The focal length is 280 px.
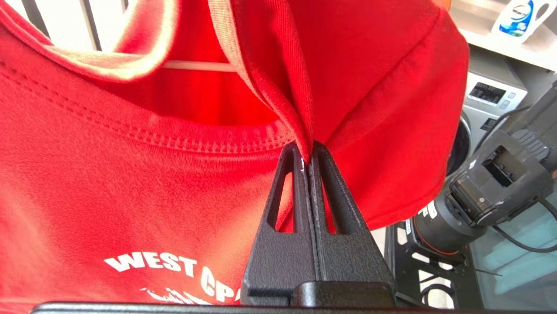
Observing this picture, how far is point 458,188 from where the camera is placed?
16.96 inches

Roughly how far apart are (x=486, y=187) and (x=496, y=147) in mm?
57

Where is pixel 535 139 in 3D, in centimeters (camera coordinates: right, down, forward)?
(30.4, -2.6, 34.2)

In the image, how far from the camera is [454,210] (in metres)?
0.450

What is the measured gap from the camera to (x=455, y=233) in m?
0.449

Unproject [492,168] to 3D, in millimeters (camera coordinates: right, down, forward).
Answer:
(287, 10, 389)

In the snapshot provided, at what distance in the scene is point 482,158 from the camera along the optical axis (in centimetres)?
38.8

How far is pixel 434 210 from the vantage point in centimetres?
46.4

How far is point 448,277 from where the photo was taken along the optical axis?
476mm

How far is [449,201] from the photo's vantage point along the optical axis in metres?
0.455

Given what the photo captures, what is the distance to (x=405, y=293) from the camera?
1.462 ft

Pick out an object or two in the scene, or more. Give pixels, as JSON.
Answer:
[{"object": "washing machine", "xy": [491, 96]}, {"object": "collar", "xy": [300, 131]}]

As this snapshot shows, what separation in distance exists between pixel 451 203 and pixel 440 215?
0.086 feet

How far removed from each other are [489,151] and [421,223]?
0.165 meters

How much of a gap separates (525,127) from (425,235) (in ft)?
0.731
